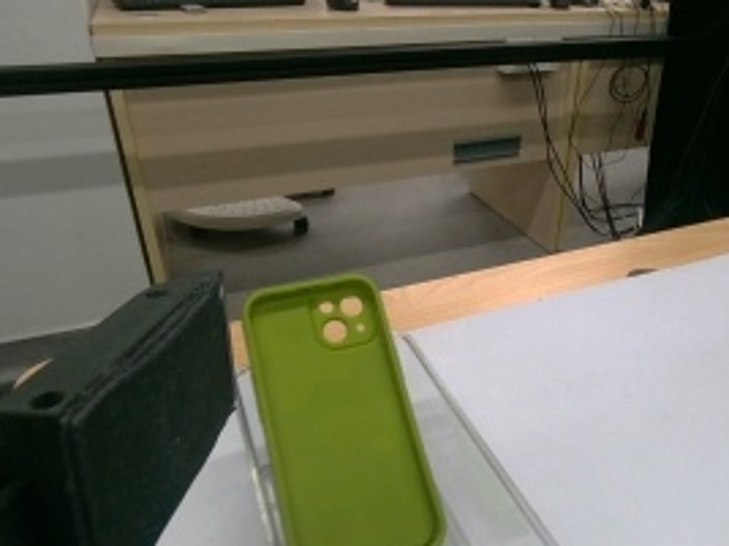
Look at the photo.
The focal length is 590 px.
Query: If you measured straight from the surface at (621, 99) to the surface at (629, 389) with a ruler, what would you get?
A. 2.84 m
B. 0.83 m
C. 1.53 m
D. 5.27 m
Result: C. 1.53 m
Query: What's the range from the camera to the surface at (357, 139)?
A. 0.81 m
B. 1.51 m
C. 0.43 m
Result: B. 1.51 m
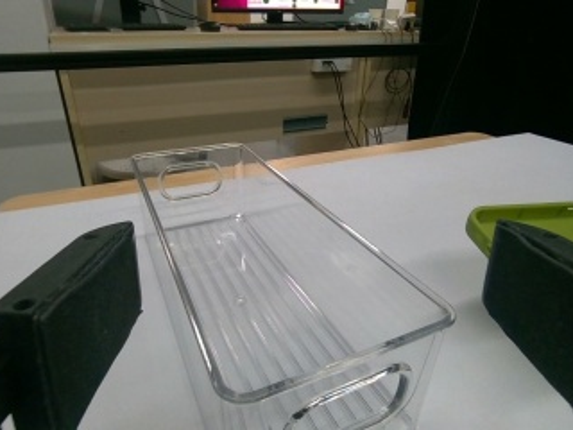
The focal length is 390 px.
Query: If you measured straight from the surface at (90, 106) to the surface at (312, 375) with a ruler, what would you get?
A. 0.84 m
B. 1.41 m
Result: B. 1.41 m
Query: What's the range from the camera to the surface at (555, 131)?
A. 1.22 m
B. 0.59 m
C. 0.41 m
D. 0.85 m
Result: A. 1.22 m
